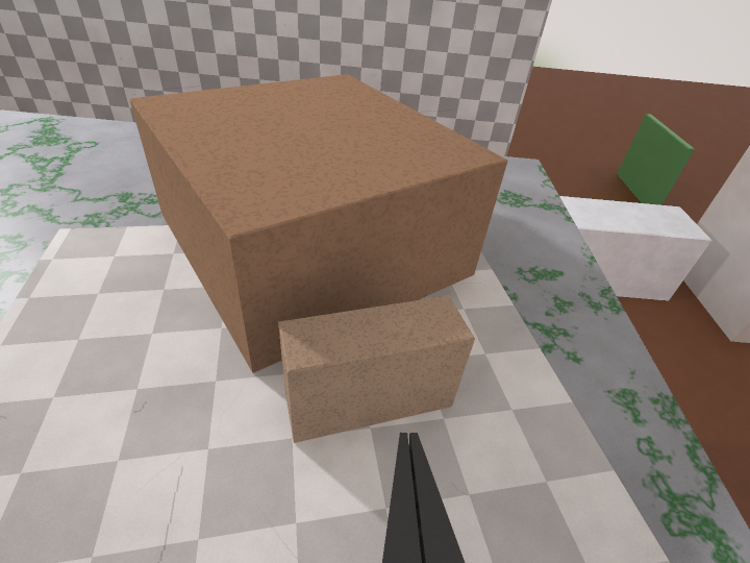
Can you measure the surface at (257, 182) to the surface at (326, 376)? About 10.6 centimetres
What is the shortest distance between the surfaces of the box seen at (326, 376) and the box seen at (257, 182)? About 2.2 centimetres
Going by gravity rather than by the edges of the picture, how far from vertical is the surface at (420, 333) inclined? About 90 deg
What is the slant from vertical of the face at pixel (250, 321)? About 0 deg
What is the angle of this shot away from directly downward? About 49 deg
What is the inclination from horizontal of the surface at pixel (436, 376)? About 90 deg
